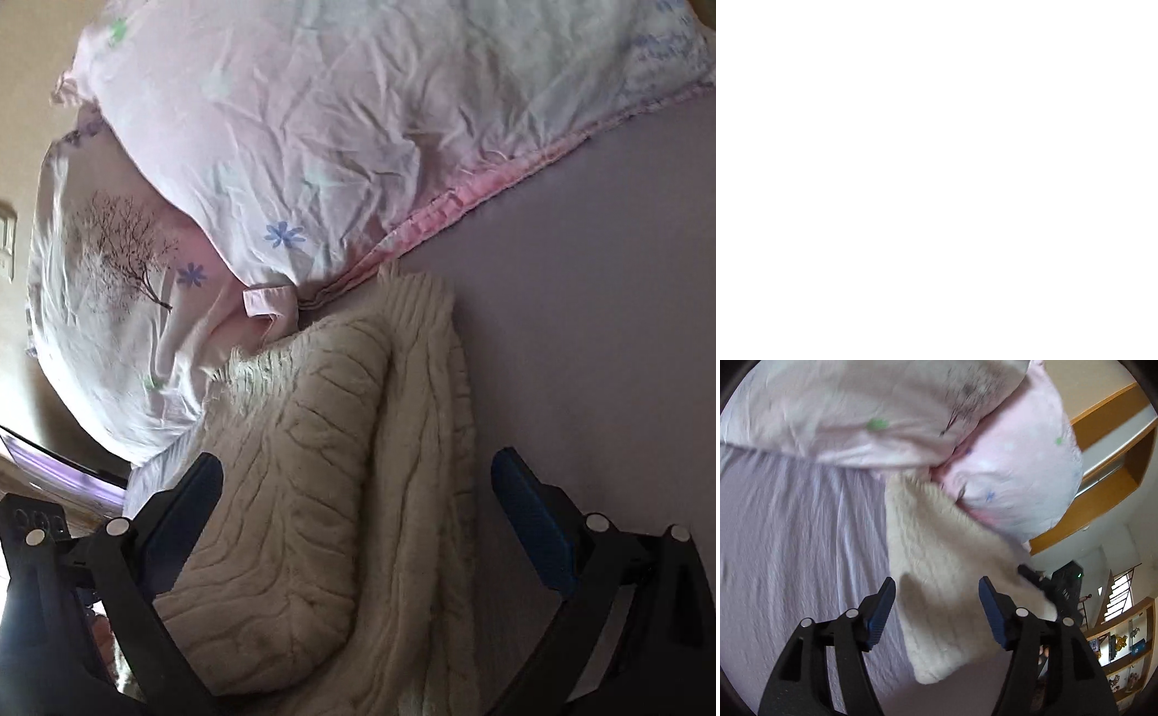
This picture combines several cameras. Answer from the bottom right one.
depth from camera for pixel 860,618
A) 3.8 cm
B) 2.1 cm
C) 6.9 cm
C) 6.9 cm
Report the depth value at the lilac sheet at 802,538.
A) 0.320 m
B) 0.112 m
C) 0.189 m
B) 0.112 m
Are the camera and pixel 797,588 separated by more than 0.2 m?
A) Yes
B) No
B) No
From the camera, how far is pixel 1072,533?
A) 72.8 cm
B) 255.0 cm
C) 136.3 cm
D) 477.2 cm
C) 136.3 cm
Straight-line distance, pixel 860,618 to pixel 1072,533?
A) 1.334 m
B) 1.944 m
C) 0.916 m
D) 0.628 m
B) 1.944 m
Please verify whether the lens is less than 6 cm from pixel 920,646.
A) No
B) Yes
A) No
